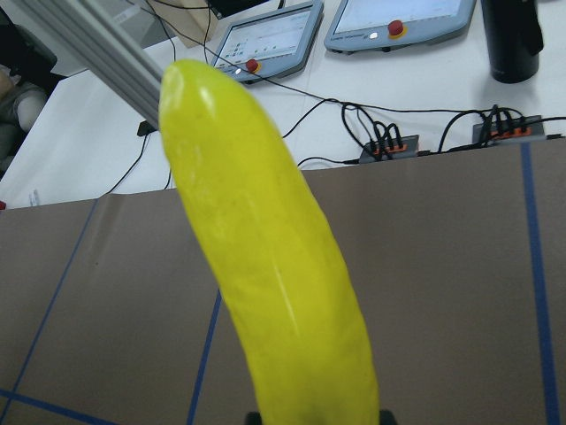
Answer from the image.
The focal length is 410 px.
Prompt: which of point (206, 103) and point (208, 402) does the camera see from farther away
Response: point (208, 402)

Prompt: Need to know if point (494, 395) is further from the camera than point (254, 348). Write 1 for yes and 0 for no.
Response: 1

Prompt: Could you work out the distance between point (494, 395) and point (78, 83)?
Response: approximately 164.4 cm

